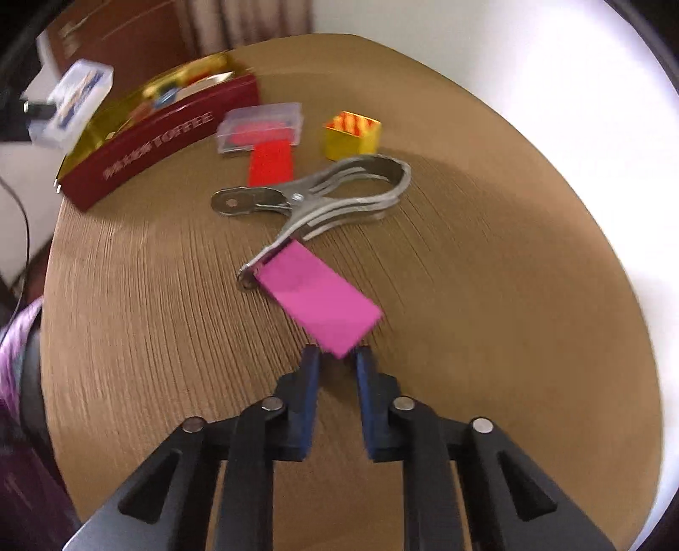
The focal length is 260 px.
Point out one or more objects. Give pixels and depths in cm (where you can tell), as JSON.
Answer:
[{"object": "metal clamp", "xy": [314, 199]}, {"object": "pink flat block", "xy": [318, 305], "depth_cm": 14.2}, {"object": "round wooden table", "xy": [127, 318], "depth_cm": 15.1}, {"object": "case", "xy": [74, 102]}, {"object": "yellow cube", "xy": [352, 134]}, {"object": "clear cap", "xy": [263, 136]}]

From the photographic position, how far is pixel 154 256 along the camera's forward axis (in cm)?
16.9

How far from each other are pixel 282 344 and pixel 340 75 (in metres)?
0.353

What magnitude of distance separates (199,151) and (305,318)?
20.5 cm

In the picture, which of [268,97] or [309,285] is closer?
[309,285]

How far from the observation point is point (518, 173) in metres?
0.222

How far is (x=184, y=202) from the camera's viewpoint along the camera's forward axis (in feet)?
0.610

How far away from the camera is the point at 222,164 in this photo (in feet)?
0.661

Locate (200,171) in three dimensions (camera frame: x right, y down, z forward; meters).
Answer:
(-0.127, -0.107, 0.198)

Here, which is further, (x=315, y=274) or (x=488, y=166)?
(x=488, y=166)

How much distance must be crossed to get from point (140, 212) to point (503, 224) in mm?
335

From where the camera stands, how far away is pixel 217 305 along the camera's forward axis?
6.22 inches

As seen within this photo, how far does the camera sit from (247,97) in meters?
0.209

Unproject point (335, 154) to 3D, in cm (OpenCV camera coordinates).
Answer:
(-0.3, -11.5, 20.5)

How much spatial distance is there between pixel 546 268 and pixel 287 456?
0.857 ft

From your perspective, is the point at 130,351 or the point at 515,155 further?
the point at 515,155

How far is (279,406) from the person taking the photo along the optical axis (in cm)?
7.9

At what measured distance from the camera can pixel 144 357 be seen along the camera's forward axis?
0.142 m
